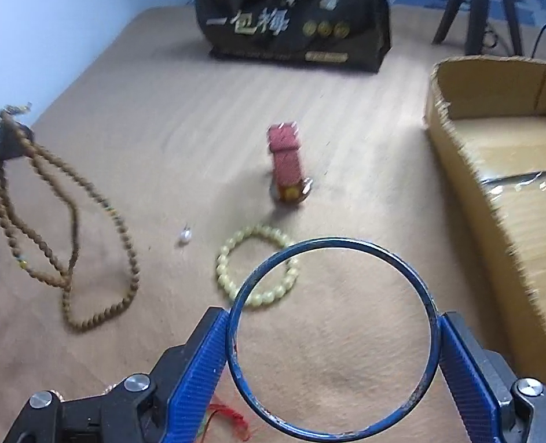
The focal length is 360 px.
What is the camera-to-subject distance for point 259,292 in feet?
0.76

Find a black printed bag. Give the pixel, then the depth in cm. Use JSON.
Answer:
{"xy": [295, 3], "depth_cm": 33.8}

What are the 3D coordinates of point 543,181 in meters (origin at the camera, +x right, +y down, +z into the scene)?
(0.213, -0.033, 0.222)

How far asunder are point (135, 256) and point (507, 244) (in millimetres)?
260

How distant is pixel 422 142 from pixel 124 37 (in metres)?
0.57

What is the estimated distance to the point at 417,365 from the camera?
0.597 feet

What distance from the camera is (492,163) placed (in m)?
0.24

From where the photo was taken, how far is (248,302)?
22.6 cm

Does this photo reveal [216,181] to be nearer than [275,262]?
No

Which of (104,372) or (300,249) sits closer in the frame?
(300,249)

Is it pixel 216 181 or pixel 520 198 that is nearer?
pixel 520 198

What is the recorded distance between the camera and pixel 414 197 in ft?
0.81

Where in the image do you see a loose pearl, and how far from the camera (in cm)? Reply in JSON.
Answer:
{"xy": [185, 235], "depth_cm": 26.8}

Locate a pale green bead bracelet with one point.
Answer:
(228,274)

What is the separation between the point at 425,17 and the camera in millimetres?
422

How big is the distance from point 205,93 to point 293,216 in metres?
0.21

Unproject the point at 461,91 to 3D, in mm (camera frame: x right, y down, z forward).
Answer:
(157, -113, 258)

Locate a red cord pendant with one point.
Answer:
[234, 415]

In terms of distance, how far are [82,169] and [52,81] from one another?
27.8 centimetres

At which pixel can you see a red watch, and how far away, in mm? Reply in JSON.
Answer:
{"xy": [289, 170], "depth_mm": 234}

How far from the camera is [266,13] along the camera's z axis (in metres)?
0.36

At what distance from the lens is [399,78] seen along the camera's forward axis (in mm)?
339

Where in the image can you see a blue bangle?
(234,338)
